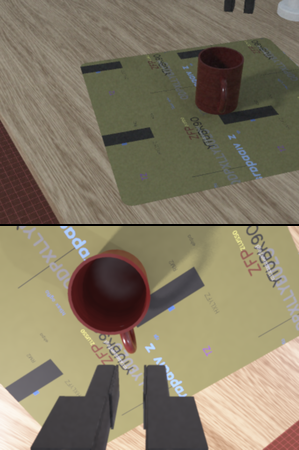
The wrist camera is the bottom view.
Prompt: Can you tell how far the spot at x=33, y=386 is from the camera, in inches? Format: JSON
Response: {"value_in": 15.0}

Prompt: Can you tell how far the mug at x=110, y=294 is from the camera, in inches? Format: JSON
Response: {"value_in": 13.3}

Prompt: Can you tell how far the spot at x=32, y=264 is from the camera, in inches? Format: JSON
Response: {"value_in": 12.9}

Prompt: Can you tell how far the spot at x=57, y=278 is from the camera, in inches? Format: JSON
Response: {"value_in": 13.1}

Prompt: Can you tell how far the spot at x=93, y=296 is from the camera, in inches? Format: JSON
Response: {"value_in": 13.3}

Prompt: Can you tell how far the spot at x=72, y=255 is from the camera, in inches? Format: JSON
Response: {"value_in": 12.8}

